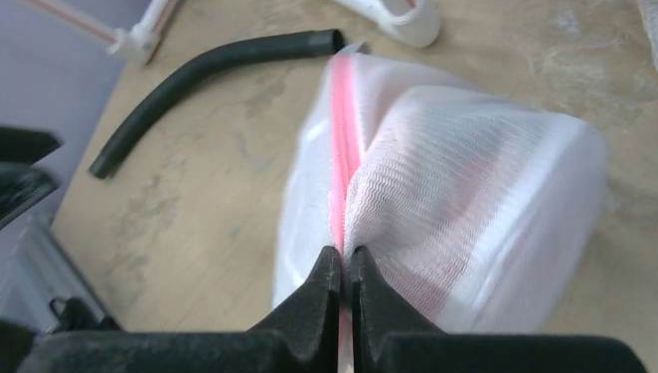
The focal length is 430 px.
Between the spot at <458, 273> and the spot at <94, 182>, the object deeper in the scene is the spot at <94, 182>.
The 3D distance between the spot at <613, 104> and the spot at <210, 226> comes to 37.8 centimeters.
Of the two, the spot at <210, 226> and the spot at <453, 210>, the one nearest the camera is the spot at <453, 210>.
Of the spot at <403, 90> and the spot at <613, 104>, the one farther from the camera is the spot at <613, 104>.
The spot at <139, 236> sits 52.8 centimeters from the camera.
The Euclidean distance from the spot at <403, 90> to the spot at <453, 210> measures 5.5 centimeters.
